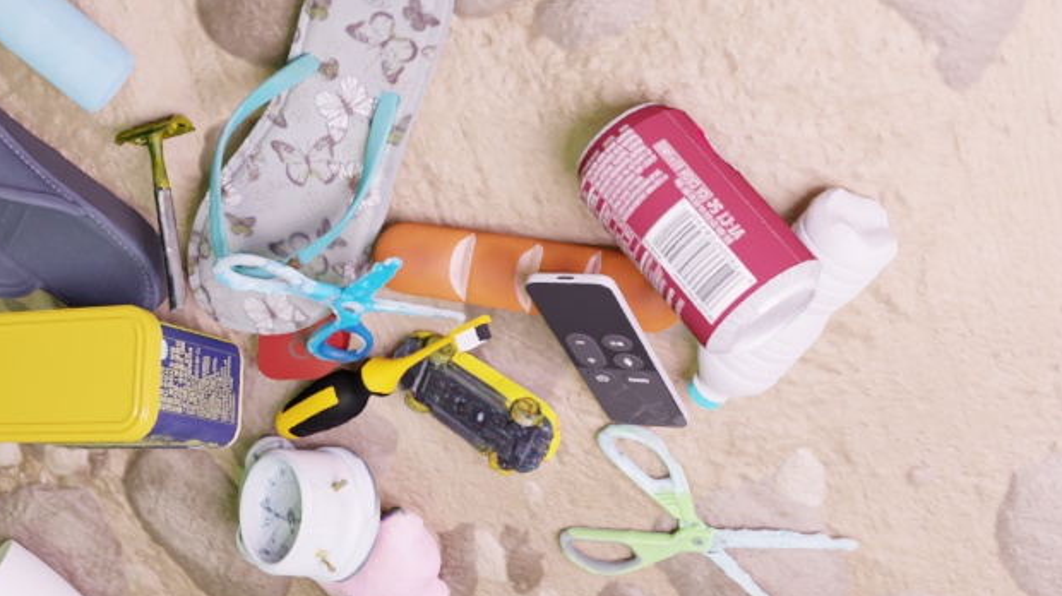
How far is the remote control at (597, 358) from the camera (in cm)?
80.2
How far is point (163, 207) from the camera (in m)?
0.86
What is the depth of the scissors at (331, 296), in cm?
83.7
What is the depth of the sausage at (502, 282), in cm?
81.1
